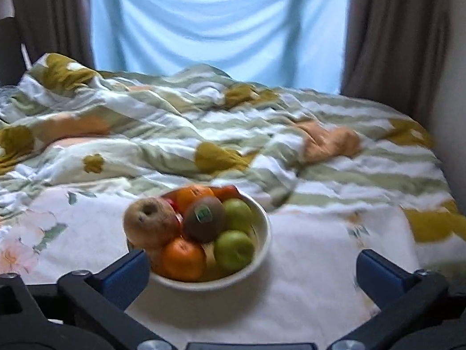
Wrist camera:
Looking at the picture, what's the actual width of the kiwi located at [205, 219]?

~2.4 inches

